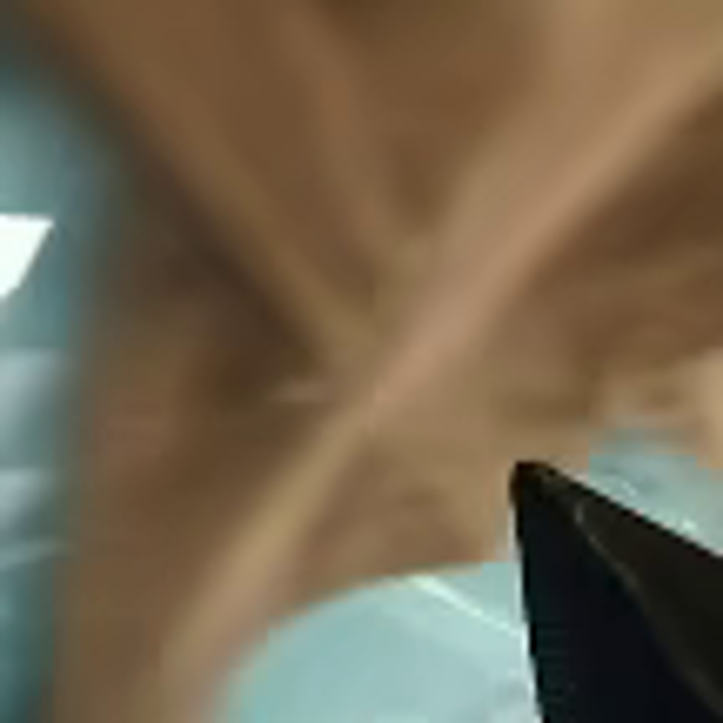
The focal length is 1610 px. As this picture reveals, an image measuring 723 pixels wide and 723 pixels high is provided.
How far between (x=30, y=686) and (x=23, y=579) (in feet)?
0.081

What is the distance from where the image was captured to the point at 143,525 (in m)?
0.230

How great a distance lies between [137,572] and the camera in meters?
0.236

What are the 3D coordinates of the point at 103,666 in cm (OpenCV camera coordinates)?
(-3.9, 4.6, 24.5)

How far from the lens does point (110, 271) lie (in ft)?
0.629

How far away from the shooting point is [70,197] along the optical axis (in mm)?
179

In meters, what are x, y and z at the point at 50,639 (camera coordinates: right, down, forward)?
(-0.044, 0.040, 0.229)

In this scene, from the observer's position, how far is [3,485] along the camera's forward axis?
200mm

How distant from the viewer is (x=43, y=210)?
0.177 m

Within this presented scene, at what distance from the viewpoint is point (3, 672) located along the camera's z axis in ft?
0.735

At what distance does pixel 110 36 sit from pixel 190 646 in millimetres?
123

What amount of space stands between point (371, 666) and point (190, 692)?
0.198 ft

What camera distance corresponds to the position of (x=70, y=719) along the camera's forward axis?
0.247 meters

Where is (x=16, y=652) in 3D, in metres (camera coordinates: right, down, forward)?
(-0.048, 0.041, 0.224)

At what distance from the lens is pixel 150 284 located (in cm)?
19.8
